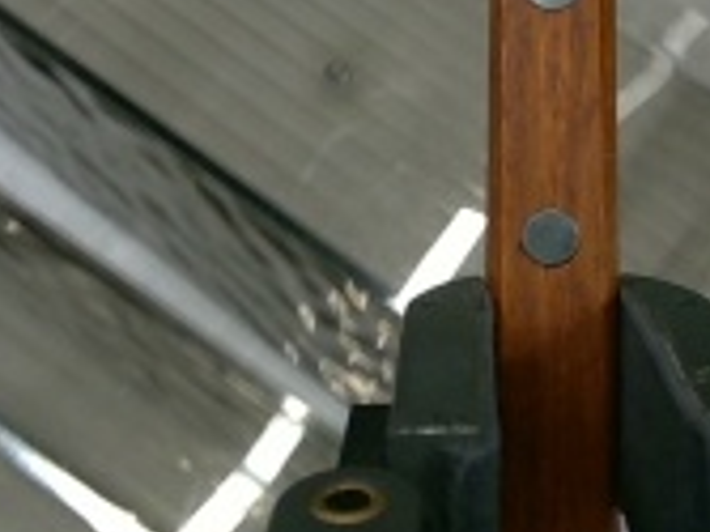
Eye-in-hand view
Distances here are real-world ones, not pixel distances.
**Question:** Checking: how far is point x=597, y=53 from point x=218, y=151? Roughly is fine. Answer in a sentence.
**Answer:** That's roughly 193 mm.

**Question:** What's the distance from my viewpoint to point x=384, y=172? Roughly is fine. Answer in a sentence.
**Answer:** It's roughly 265 mm from the lens.

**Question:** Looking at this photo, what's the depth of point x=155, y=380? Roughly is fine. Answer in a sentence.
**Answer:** Point x=155, y=380 sits about 236 mm away.

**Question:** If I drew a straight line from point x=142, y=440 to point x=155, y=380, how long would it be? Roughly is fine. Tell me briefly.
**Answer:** Looks like 15 mm.

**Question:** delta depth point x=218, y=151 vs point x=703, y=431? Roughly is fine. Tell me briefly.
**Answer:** 203 mm behind.

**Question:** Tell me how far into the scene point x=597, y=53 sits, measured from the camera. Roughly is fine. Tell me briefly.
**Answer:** Roughly 84 mm from the viewpoint.

